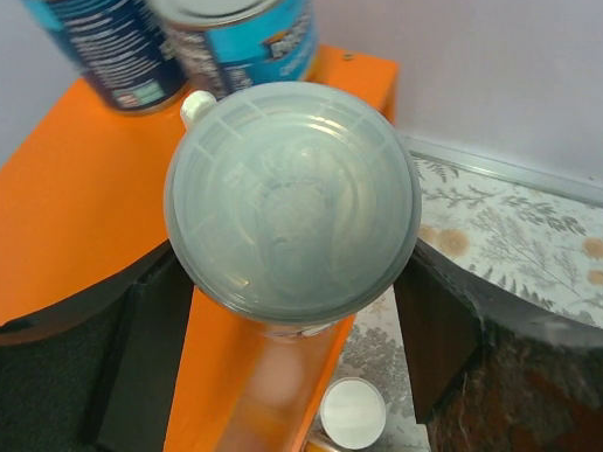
Input: How wide is the white lid seen at column 293, row 207 from the gripper's point of view?
Output: 6.2 cm
